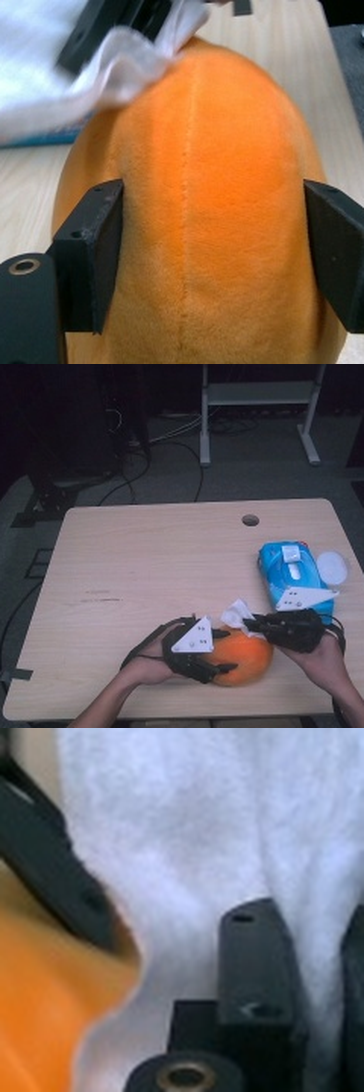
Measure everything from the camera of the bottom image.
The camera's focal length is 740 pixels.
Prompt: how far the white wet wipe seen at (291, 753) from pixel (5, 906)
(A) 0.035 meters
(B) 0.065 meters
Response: B

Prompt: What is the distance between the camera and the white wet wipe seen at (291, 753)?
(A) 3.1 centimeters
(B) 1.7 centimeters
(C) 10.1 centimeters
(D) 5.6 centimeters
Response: C

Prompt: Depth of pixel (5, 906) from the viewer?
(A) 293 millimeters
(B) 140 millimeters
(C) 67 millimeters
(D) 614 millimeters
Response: B

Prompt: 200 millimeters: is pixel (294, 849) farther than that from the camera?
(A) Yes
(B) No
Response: B

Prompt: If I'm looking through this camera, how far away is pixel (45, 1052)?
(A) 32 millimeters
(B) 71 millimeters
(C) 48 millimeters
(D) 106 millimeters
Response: D

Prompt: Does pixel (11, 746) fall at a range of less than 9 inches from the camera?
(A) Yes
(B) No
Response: A

